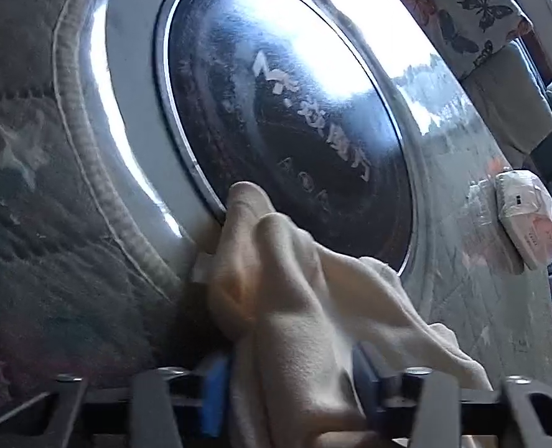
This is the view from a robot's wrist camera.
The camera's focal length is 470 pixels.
Q1. Judging by depth only, is the surface at [504, 119] nearer to the viewer than the surface at [393, 333]?
A1. no

Q2. Looking at this photo, what's the depth of the surface at [74, 194] in centimetres?
A2. Looks like 14.9 cm.

Q3. What depth would a depth sensor at the camera report for the surface at [102, 222] in centimetres?
A3. 15.5 cm.

Q4. Say the depth of the surface at [411, 146]. (Unit: centimetres)
A4. It's roughly 38.7 cm from the lens.

Q5. In the actual world, the surface at [411, 146] is how far from the surface at [102, 222] in centimetres?
A5. Around 30.0 cm, point to point.

Q6. what depth is the surface at [391, 14] at
(Unit: centimetres)
A6. 48.1 cm or so.

Q7. Estimate the distance between the camera and the surface at [528, 84]. (Unit: centimetres)
A7. Roughly 189.7 cm.

